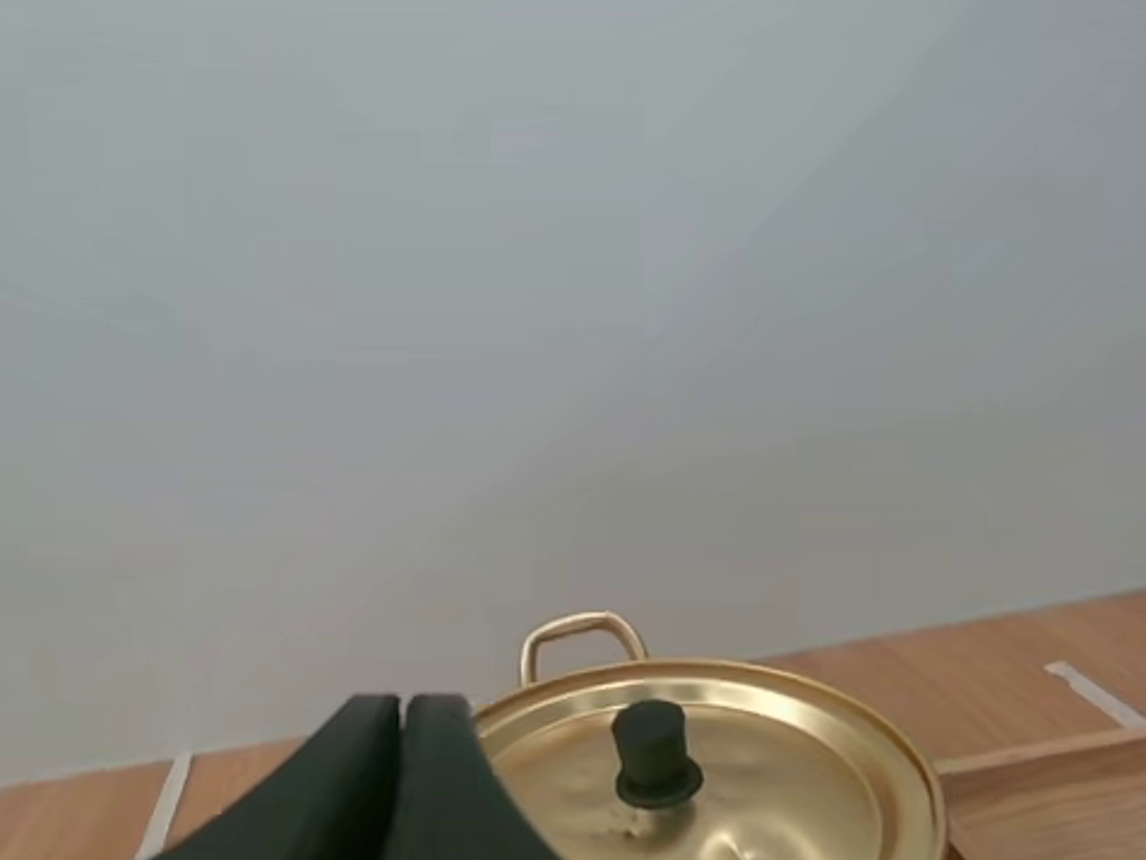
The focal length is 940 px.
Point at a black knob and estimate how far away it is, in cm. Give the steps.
Pixel: (659, 777)
Edges: (655, 699), (660, 807)
Apparent span = sqrt((660 - 655)^2 + (807 - 699)^2) = 108 px
Physical span ≈ 3.2 cm
Distance = focal length * physical span / apparent span = 940 * 3.2 / 108 = 27.9 cm
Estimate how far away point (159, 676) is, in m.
0.482
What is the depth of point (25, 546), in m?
0.454
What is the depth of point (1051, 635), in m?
0.490
